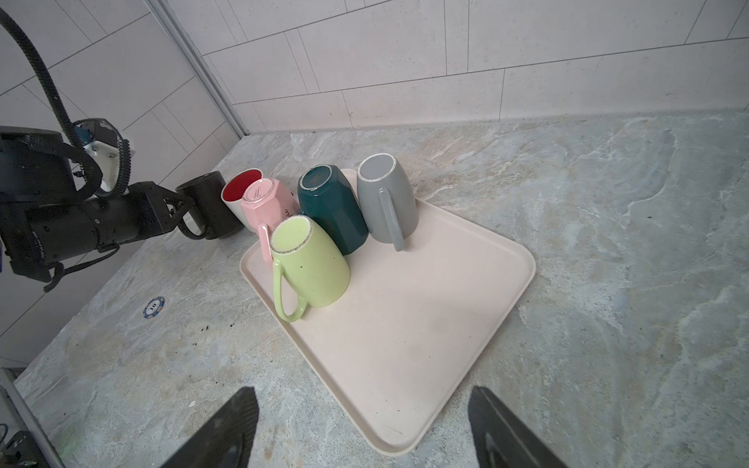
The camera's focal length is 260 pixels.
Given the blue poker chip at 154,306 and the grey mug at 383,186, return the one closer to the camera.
grey mug
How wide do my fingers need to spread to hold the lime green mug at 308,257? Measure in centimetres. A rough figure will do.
9
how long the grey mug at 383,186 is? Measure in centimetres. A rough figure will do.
12
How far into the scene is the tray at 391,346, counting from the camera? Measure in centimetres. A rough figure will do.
31
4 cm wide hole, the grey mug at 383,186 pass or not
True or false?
False
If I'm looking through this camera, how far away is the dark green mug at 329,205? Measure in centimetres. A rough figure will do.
35
